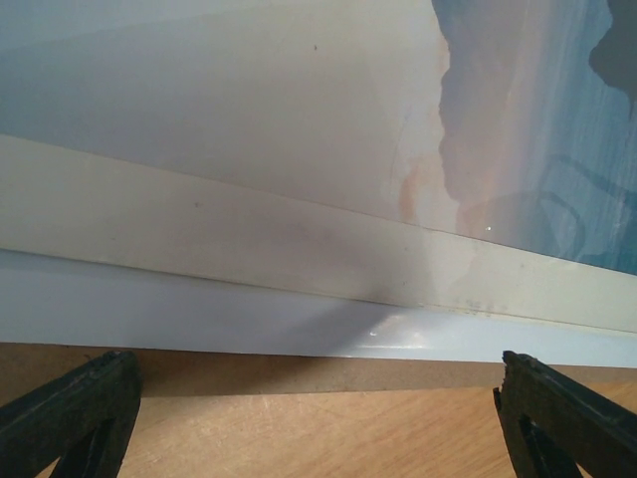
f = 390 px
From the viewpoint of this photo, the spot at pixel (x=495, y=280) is 13.5 cm away.
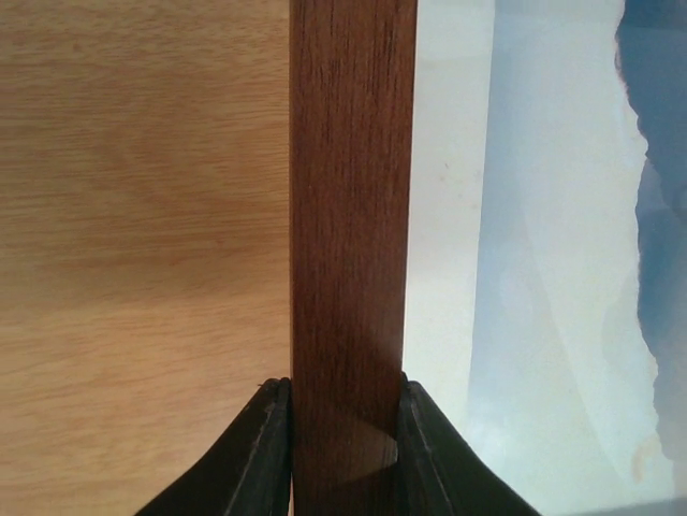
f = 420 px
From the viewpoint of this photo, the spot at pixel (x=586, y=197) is 17.2 cm away.
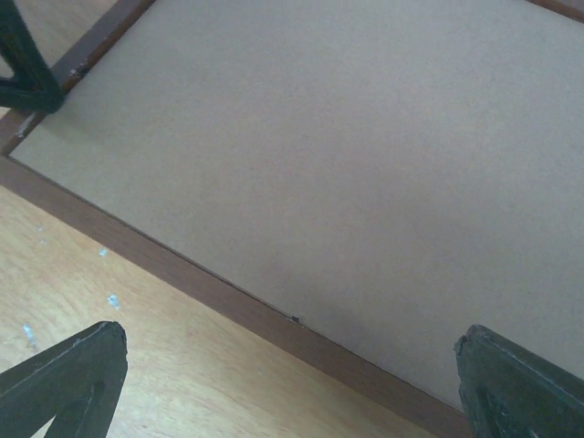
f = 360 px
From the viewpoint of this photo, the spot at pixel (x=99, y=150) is 22.2 cm away.
